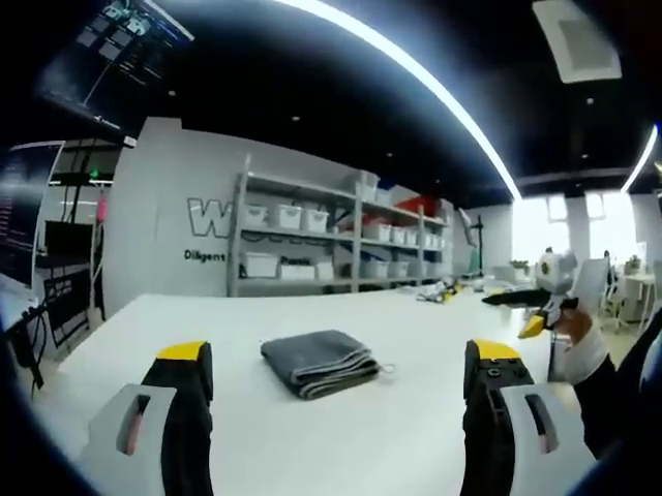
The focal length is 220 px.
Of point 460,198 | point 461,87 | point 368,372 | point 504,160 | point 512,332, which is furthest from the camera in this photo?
point 460,198

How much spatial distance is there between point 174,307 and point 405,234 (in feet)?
11.443

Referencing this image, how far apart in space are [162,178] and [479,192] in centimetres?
628.7

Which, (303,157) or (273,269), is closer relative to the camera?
(273,269)

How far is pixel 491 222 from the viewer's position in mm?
5141

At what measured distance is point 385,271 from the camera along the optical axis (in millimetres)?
3367

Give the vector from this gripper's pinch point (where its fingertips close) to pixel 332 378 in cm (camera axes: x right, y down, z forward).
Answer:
(-0.1, 16.6, 19.2)

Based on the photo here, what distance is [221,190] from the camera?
2470 mm

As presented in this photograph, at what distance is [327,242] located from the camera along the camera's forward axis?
10.963 ft

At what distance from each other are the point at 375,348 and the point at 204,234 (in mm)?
2533

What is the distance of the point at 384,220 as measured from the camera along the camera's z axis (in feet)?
13.491

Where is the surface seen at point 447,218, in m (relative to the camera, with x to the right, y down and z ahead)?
(2.765, -0.707, 4.875)

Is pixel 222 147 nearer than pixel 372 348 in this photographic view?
No

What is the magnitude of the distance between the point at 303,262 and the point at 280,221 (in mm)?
1000

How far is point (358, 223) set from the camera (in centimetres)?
284.8

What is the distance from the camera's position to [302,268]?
271.8 cm

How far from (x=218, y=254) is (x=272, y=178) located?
3.782 feet

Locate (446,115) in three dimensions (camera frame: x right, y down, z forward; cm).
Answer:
(144.6, -171.6, 220.3)

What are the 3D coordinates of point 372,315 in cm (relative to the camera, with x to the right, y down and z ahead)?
(15.6, 28.2, 86.5)

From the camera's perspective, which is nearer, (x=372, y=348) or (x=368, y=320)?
(x=372, y=348)

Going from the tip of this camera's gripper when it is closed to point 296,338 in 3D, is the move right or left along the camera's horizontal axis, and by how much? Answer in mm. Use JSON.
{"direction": "left", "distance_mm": 80}

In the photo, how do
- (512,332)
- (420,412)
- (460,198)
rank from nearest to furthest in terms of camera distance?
(420,412) → (512,332) → (460,198)

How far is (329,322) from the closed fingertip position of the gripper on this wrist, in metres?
0.654

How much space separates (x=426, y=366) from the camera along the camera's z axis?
39.6 cm

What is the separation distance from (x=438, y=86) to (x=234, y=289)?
2.877 metres

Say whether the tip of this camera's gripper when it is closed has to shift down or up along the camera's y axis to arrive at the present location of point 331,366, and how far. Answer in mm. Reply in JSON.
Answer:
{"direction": "down", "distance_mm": 150}

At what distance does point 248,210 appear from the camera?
2.252m
